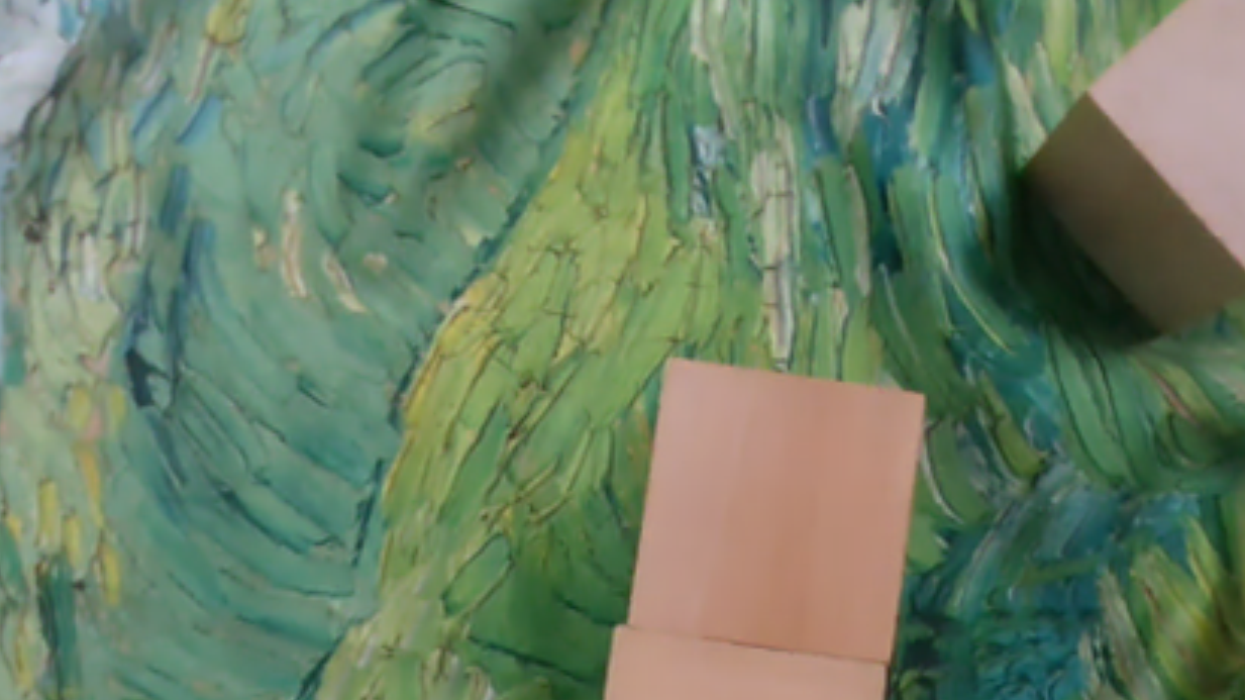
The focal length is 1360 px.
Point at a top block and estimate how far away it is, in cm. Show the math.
Location: (786, 450)
Edges: (759, 647), (797, 377)
Span in pixels = sqrt((797 - 759)^2 + (647 - 377)^2) = 273 px
Actual span ≈ 6.0 cm
Depth = focal length * actual span / span in pixels = 1360 * 6.0 / 273 = 29.9 cm
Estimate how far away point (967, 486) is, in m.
0.353
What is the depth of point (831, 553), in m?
0.298
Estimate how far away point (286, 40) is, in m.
0.353
